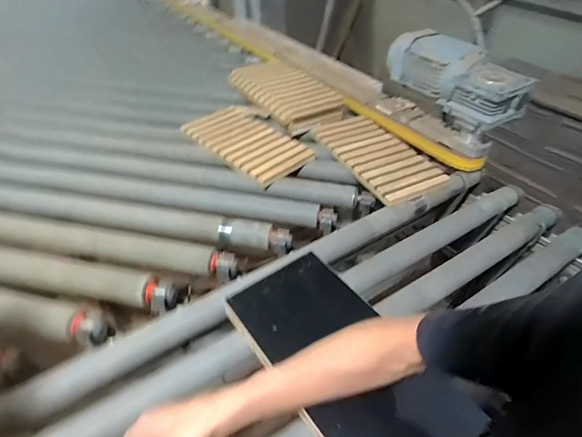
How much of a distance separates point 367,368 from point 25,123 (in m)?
1.238

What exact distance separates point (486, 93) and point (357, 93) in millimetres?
477

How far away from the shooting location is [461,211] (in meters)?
0.797

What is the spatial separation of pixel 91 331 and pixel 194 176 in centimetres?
45.3

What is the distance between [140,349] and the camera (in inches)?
24.20

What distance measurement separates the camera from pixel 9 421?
1.658 ft

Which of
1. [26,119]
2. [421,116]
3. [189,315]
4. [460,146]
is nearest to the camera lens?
[189,315]

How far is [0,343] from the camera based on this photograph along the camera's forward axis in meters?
0.604

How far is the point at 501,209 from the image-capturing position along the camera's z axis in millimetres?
822

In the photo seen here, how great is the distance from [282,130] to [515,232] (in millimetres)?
664

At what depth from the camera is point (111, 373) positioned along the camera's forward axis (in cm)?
58.3

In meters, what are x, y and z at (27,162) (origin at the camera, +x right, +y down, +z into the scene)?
(-0.720, -0.153, 1.006)

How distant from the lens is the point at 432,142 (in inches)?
36.66

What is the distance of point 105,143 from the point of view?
3.452 ft

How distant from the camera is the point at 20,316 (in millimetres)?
631

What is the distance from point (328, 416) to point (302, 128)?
0.769m

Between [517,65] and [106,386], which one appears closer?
[106,386]

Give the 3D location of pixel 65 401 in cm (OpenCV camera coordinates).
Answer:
(-32.9, 26.7, 53.8)

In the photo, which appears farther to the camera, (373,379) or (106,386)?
(106,386)

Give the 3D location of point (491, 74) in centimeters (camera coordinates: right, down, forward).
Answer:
(42.5, -30.4, 77.9)

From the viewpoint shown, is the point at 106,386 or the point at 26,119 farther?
the point at 26,119

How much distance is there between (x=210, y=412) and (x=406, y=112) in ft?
2.922

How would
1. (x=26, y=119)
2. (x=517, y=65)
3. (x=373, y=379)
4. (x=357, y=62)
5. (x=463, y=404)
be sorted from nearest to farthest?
(x=373, y=379) < (x=463, y=404) < (x=26, y=119) < (x=517, y=65) < (x=357, y=62)
